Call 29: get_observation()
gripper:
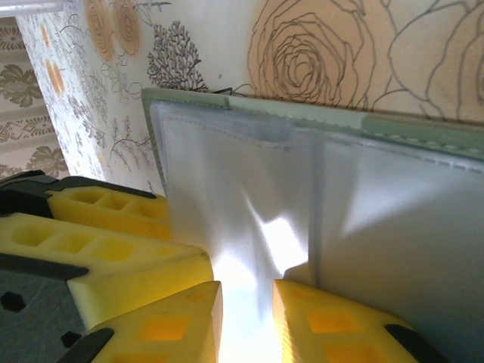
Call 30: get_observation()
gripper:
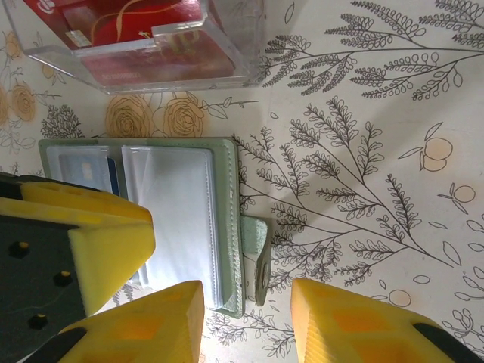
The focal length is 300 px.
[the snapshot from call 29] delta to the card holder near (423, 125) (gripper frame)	3.1 centimetres to the right / 5.9 centimetres up / 1.8 centimetres back
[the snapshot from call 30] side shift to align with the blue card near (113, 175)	8.3 centimetres to the left
